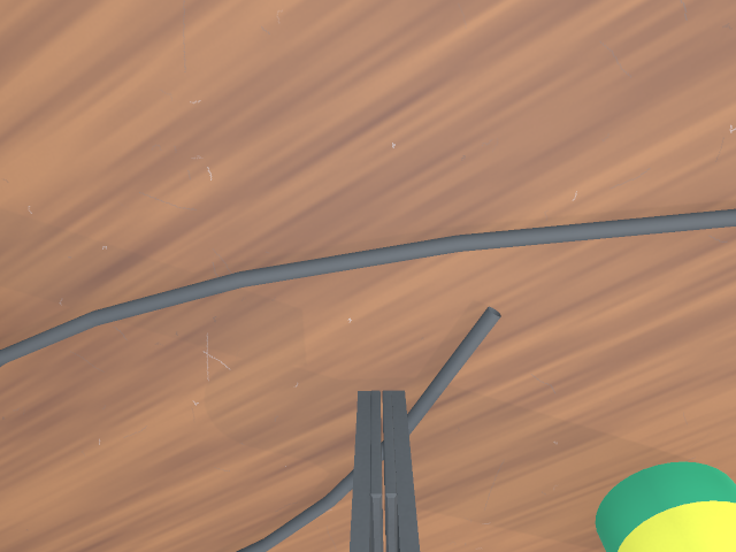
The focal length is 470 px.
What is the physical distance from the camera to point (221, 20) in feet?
0.34

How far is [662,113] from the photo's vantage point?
0.11m

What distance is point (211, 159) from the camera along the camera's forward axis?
0.12m

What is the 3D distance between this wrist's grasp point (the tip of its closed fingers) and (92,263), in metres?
0.09

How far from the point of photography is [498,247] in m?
0.12

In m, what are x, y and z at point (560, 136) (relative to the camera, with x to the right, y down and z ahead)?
(0.045, -0.033, 0.112)

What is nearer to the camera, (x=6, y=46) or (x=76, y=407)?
(x=6, y=46)

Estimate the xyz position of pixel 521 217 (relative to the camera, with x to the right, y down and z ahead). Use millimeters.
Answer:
(39, -15, 120)

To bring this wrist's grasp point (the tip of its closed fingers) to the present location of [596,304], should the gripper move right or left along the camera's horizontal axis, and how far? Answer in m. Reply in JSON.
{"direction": "right", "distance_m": 0.059}

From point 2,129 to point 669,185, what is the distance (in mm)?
161

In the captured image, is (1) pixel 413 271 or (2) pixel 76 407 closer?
(1) pixel 413 271

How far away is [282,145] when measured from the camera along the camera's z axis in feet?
0.37

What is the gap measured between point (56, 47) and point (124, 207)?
37 mm

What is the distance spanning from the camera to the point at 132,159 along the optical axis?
0.12 m

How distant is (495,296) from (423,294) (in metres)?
0.02

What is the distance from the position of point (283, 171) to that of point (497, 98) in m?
0.05

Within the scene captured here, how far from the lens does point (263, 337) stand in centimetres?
13.6

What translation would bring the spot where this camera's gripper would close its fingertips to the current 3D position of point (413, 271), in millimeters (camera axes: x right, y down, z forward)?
(9, -37, 7)

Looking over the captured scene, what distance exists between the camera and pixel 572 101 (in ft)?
0.36

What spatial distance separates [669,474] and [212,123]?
16.8cm

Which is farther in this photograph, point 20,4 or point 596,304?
point 596,304

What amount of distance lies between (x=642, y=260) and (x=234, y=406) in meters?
0.12

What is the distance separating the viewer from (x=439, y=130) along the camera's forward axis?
0.11 meters

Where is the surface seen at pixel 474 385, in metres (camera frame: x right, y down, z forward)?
(0.032, 0.033, 0.141)
